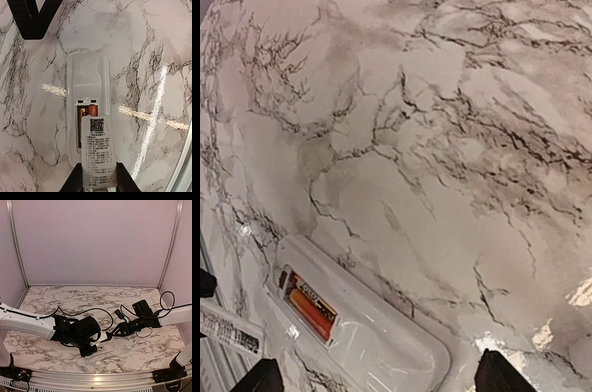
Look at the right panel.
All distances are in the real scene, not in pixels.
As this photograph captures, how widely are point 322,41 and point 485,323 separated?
221 mm

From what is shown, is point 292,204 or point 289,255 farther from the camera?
point 292,204

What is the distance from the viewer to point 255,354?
6.13 inches

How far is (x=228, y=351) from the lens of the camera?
0.288 m

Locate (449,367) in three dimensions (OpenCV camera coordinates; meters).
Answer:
(0.025, 0.078, 0.148)

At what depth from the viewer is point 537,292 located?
132 millimetres

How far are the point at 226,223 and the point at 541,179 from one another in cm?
28.1

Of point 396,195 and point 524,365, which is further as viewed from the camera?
point 396,195

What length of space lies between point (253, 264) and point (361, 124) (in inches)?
5.87

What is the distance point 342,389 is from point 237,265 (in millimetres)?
153

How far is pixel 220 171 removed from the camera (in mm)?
336

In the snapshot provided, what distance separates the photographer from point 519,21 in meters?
0.150

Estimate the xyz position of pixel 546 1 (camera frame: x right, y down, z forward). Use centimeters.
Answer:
(7.2, -9.1, 14.1)

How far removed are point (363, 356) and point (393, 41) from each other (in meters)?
0.174

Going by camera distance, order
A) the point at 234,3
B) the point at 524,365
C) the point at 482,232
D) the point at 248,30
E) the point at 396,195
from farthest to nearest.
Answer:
1. the point at 234,3
2. the point at 248,30
3. the point at 396,195
4. the point at 482,232
5. the point at 524,365

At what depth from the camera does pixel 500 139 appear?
0.496 feet

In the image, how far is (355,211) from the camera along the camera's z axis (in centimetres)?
20.2

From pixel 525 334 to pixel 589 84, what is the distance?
4.13 inches

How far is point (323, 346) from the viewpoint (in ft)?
0.573

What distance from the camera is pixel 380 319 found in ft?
0.521

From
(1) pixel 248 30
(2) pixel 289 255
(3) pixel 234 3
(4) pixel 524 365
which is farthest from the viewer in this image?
(3) pixel 234 3

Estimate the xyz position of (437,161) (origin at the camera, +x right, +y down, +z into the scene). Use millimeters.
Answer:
(20, -17, 171)

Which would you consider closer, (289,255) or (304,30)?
(289,255)
